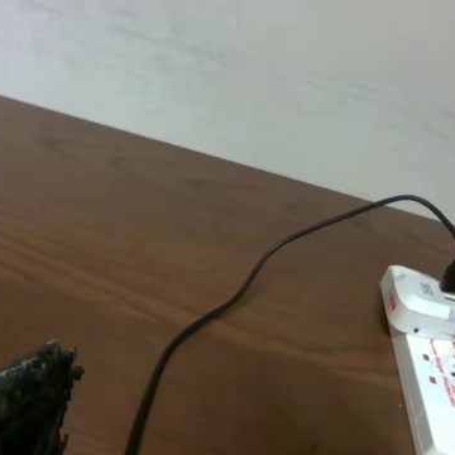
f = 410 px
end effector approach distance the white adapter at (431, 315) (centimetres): 20
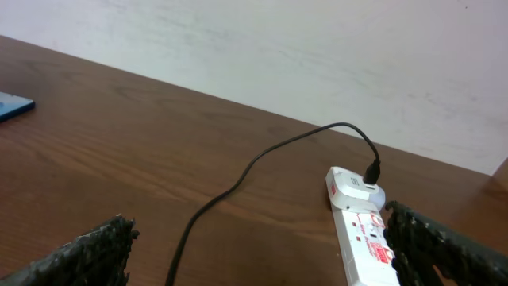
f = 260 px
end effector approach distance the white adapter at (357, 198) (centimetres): 20
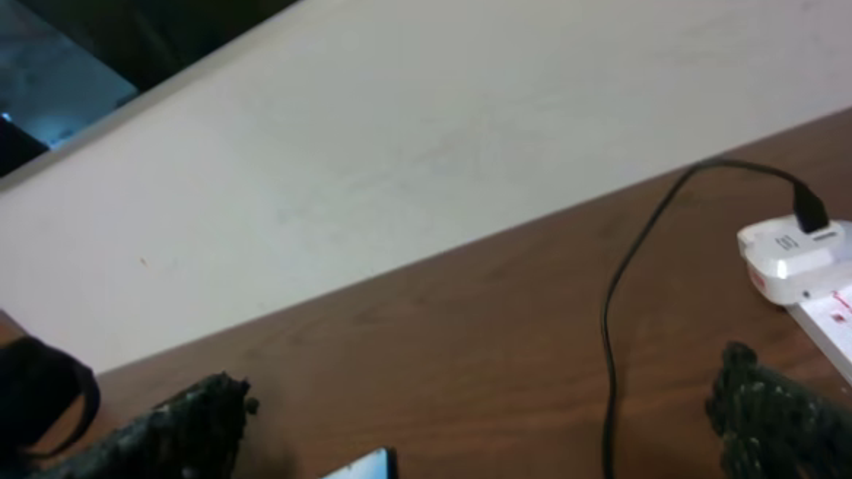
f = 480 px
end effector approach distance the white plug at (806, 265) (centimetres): 19
